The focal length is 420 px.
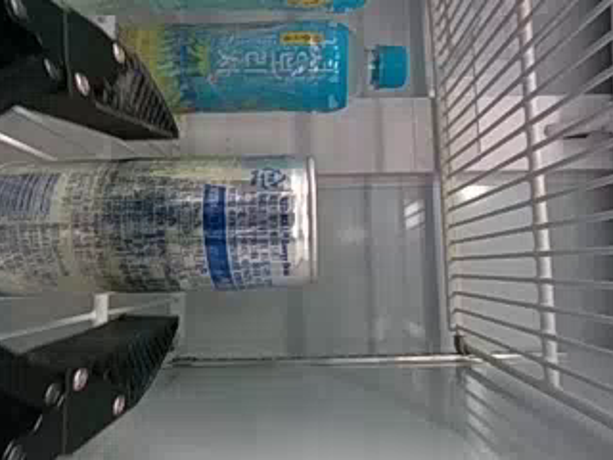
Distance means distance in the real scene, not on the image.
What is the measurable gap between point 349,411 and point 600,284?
0.525 ft

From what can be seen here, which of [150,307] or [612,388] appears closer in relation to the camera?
[612,388]

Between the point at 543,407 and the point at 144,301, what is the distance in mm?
347

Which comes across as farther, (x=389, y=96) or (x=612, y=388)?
(x=389, y=96)

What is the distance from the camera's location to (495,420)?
9.40 inches

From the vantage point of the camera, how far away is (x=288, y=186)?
0.489 ft

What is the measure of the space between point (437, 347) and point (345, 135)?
0.245m

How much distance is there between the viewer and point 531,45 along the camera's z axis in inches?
10.63

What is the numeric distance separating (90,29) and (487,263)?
416 millimetres

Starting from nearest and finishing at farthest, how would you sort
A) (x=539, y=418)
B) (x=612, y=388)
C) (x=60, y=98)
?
(x=60, y=98)
(x=612, y=388)
(x=539, y=418)

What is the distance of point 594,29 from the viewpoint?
456mm

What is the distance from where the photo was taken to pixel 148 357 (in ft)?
0.506

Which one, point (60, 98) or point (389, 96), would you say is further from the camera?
point (389, 96)

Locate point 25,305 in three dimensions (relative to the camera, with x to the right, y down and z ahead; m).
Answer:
(-0.286, 0.077, 0.429)

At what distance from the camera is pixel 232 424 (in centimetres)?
24.4

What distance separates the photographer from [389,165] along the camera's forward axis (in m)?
0.440

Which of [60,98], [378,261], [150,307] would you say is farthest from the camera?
[378,261]

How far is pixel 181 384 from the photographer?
336 millimetres

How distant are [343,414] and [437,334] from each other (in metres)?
0.213

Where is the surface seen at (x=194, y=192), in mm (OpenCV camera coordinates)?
(-39, -13, 146)

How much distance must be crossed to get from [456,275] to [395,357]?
0.100m

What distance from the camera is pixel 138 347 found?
148 millimetres

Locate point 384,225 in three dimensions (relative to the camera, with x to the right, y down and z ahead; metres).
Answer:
(0.084, -0.005, 0.447)
